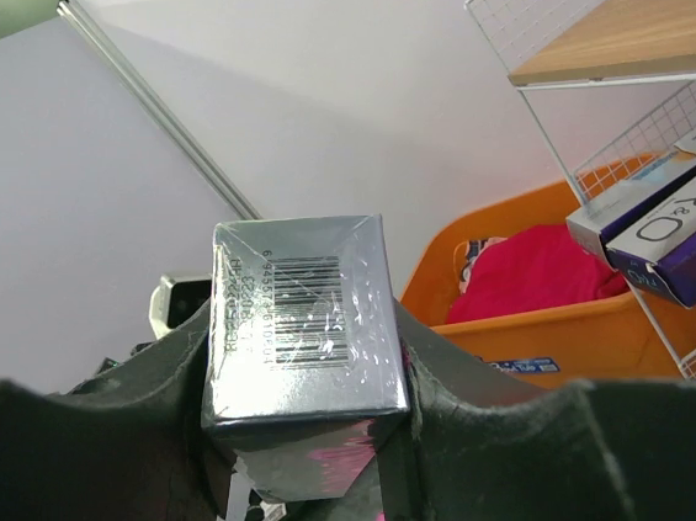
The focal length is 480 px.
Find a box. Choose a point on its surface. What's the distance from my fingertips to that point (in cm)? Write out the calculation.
Where the fingertips would meet: pixel (305, 293), depth ~ 14.9 cm
Box: pixel (307, 391), depth ~ 8.6 cm
Ahead = object depth - fingertip depth = 8.6 - 14.9 = -6.3 cm
Right of the fingertips ~ 0.1 cm
Down from the fingertips ~ 0.9 cm
Distance = sqrt(ahead**2 + right**2 + down**2) = sqrt((-6.3)**2 + 0.1**2 + 0.9**2) = 6.4 cm
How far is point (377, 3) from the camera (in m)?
0.677
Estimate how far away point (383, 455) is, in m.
0.103
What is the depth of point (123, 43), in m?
0.971
